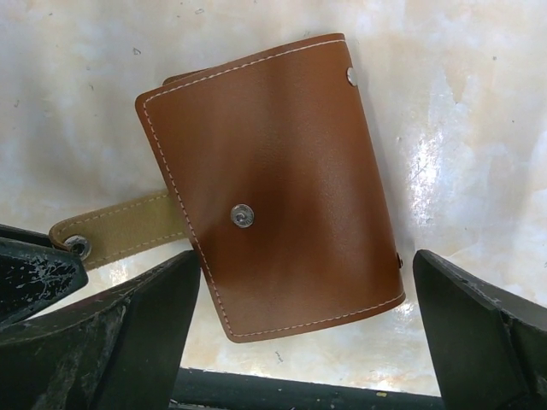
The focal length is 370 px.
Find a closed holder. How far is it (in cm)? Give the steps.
Position in the image: (274, 183)
Edges: (183, 74), (248, 341)
Span in the image = √((248 − 183)² + (341 − 74)²) = 275 px
Real span ≈ 10.4 cm
Depth = focal length × real span ÷ span in the image = 370 × 10.4 ÷ 275 = 14.0 cm
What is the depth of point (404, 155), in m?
0.148
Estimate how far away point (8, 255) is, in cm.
10.8
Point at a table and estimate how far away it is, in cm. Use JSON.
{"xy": [509, 127], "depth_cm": 14.6}
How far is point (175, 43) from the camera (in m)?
0.140
